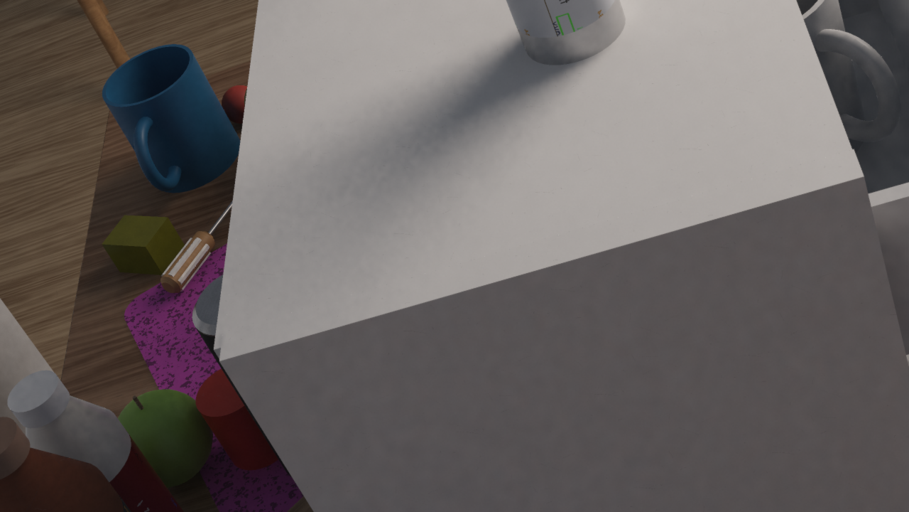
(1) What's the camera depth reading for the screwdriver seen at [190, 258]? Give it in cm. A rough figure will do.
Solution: around 113 centimetres
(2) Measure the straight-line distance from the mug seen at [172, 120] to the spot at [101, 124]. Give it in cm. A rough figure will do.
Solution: around 168 centimetres
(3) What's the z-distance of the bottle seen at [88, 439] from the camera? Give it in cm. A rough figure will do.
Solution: around 86 centimetres
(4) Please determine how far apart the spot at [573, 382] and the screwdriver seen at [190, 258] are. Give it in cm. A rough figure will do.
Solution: around 55 centimetres
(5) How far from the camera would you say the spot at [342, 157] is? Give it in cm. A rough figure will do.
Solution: around 70 centimetres
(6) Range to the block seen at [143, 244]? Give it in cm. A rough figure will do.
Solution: around 113 centimetres
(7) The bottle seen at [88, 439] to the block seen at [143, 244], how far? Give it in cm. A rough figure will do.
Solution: around 30 centimetres
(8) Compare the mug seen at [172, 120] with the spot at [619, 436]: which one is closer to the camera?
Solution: the spot at [619, 436]
